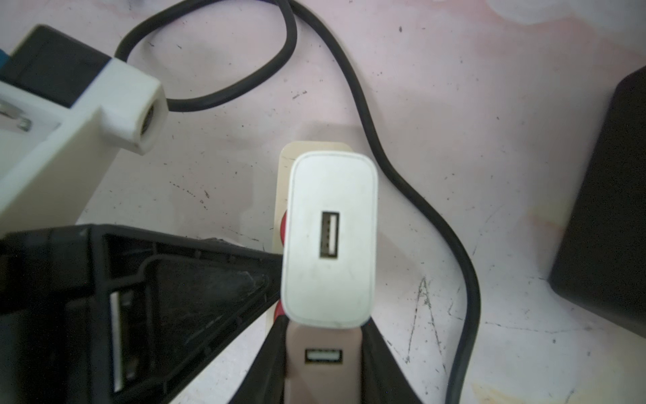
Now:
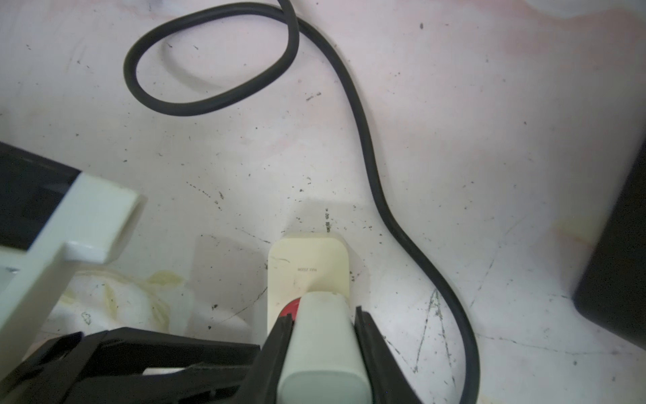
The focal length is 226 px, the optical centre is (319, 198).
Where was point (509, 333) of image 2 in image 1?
[494, 317]
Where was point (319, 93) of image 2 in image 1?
[305, 91]
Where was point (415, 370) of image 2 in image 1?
[407, 360]
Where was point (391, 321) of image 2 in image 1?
[382, 313]
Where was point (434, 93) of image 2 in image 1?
[414, 91]
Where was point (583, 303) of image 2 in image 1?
[558, 282]
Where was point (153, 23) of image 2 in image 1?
[134, 22]
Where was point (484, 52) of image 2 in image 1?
[458, 54]
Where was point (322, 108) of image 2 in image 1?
[308, 106]
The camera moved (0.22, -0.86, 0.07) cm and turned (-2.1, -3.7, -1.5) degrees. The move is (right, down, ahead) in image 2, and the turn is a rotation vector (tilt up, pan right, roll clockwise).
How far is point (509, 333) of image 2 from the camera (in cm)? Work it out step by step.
Same point in image 1: (494, 317)
Lens distortion: small, but non-square pixels can throw off triangulation
Estimated depth: about 13.6 cm
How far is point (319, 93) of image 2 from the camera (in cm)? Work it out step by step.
Same point in image 1: (305, 91)
Lens distortion: small, but non-square pixels can throw off triangulation
Estimated depth: about 16.2 cm
